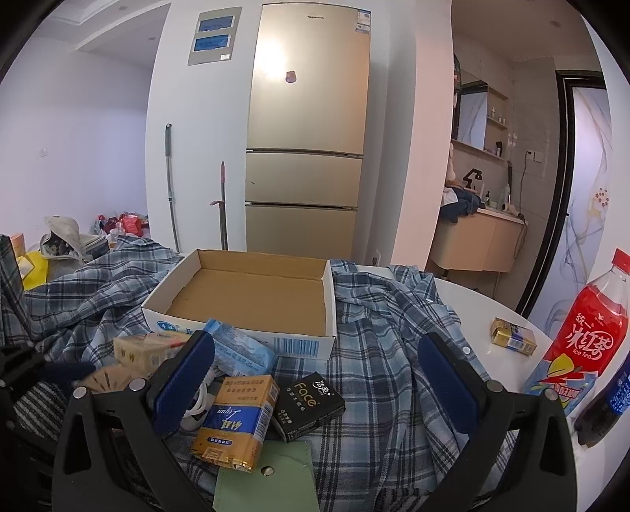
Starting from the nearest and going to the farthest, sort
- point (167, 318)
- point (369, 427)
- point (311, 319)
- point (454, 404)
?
1. point (454, 404)
2. point (369, 427)
3. point (167, 318)
4. point (311, 319)

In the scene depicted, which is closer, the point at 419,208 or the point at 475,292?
the point at 475,292

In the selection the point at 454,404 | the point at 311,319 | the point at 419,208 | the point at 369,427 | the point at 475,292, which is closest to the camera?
the point at 454,404

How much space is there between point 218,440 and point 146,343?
0.109 metres

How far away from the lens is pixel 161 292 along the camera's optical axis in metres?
0.287

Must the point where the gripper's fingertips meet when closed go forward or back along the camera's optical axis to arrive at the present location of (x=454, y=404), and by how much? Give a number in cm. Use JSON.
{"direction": "back", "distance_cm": 6.4}

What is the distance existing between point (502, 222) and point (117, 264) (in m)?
1.811

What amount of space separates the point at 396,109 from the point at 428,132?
30.3cm

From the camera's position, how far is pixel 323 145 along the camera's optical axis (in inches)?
37.96

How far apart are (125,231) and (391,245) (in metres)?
2.829

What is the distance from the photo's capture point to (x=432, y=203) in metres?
1.162

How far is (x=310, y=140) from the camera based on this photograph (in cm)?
95.1

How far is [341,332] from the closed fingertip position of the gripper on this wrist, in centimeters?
19.2

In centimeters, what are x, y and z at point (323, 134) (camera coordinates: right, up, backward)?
(3.9, 55.7, -94.2)

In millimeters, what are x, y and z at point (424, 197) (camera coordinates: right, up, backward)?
(581, 343, -1152)

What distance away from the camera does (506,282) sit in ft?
5.008

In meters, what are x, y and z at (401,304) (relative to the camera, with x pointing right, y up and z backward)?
(0.118, -0.056, -0.309)

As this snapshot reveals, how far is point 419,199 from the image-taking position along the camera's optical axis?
115.5cm

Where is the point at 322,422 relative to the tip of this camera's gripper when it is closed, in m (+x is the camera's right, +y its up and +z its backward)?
(0.006, -0.103, -0.049)

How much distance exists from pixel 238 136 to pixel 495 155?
192.4 centimetres

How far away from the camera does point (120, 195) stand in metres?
2.326

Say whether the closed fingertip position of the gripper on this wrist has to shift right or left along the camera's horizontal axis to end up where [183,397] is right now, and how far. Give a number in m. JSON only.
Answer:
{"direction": "left", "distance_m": 0.051}

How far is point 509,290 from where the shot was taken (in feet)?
4.867

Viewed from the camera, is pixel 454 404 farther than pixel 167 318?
No

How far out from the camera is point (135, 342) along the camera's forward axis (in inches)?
6.51

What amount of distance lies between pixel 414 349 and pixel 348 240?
0.910 m

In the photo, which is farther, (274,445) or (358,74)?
(358,74)
